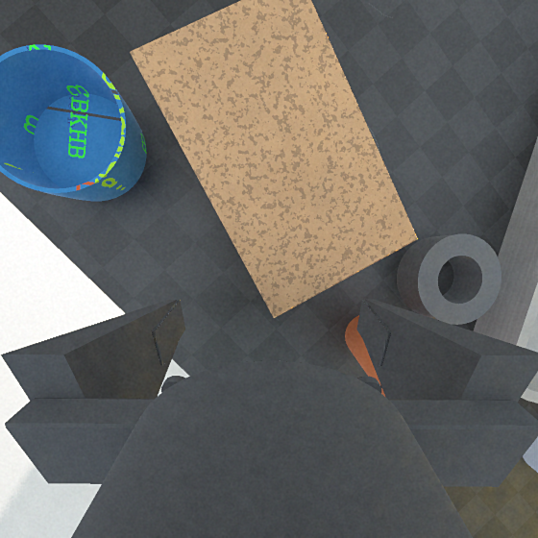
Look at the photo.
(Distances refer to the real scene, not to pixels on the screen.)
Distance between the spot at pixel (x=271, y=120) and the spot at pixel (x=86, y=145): 12 centimetres
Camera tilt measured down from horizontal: 84 deg
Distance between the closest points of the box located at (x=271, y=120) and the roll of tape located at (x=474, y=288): 3 centimetres
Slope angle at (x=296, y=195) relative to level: 0 deg
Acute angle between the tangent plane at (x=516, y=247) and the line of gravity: 0 deg
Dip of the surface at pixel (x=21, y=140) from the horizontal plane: 82 deg
